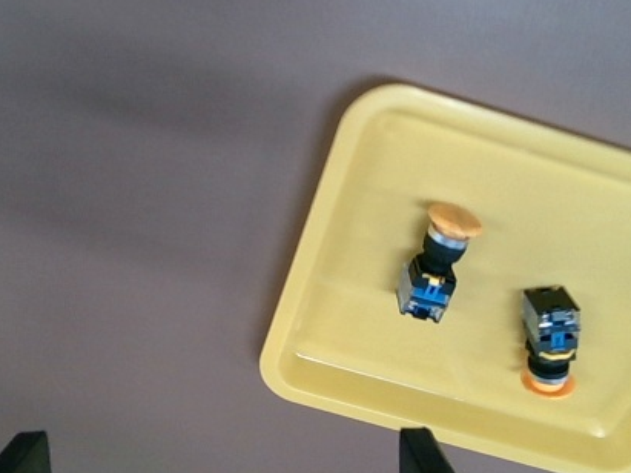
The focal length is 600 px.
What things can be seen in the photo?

Yellow tray, two push-button switches, dark gripper tips, grey surface

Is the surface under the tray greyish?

Yes, the surface under the tray is greyish.

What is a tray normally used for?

Holding or carrying items

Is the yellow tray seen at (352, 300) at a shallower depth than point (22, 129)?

no

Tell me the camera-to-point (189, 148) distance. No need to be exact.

41 cm

